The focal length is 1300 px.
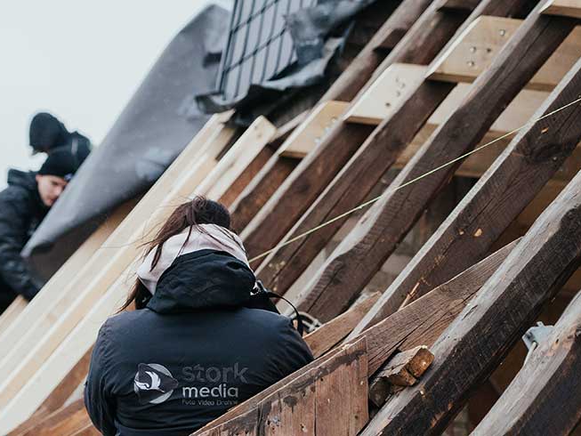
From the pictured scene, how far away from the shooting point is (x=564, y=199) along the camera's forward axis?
2549 mm

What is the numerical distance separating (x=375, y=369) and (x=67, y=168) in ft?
14.5

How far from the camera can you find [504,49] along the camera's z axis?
378 centimetres

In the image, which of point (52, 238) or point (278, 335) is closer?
point (278, 335)

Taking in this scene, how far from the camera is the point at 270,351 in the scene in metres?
2.70

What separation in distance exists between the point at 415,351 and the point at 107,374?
0.73 m

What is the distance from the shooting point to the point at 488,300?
2425 millimetres

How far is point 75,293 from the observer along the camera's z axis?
5.31 m

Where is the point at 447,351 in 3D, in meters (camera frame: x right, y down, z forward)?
(0.28, 0.24, 2.36)

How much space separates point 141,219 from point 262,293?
8.84 ft

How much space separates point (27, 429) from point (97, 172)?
93.5 inches

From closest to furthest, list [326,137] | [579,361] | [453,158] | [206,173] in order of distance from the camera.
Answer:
[579,361] < [453,158] < [326,137] < [206,173]

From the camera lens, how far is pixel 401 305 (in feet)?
9.60

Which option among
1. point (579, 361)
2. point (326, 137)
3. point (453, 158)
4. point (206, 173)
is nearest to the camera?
point (579, 361)

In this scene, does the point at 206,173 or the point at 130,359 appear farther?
the point at 206,173

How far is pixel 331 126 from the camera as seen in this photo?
4.91 m

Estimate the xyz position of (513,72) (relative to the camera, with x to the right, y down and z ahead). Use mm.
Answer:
(636, -415, 3762)

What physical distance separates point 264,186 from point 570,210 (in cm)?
251

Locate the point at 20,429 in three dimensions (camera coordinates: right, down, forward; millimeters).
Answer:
(-853, 668, 4063)

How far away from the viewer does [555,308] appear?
20.3 feet

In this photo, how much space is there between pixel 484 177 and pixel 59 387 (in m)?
1.84

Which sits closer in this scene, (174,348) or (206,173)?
(174,348)

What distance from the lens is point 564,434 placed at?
2123 millimetres
